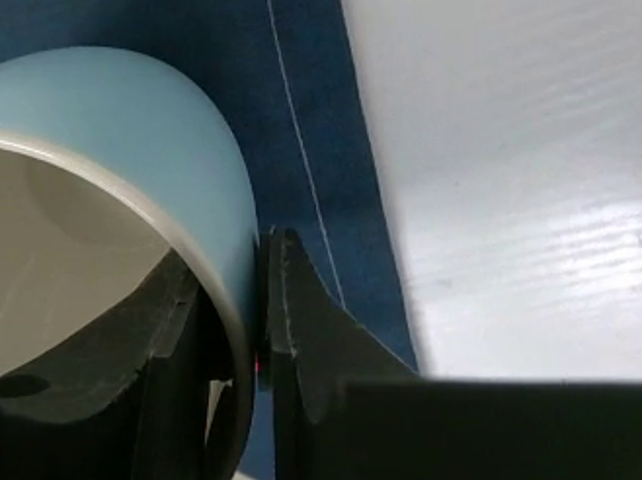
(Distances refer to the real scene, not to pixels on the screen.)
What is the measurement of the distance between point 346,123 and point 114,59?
0.066m

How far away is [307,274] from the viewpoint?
4.65 inches

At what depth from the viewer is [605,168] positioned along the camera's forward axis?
21.5 centimetres

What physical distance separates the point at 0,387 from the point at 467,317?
0.592 ft

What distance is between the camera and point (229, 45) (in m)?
0.203

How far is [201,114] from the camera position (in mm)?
189

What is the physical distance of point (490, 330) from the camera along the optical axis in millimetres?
240

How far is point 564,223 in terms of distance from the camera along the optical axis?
22.3cm

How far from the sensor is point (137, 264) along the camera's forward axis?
0.210 metres

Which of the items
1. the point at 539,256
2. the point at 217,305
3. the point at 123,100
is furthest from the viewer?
the point at 539,256

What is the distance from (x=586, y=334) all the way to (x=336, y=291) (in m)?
0.076

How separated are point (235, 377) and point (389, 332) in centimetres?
11.8

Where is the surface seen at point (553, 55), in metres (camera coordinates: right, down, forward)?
(0.061, -0.049, 0.202)

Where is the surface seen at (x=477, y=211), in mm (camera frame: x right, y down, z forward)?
(44, -9, 223)

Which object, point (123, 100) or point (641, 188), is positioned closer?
point (123, 100)

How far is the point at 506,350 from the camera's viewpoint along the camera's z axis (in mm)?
243

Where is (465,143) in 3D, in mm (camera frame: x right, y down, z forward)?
(40, -27, 214)

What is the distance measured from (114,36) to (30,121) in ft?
0.296

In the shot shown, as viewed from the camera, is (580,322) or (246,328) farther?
(580,322)

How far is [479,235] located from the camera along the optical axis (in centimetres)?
22.7

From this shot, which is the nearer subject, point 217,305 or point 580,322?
point 217,305

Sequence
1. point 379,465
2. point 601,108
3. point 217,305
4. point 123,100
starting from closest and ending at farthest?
point 379,465 → point 217,305 → point 123,100 → point 601,108
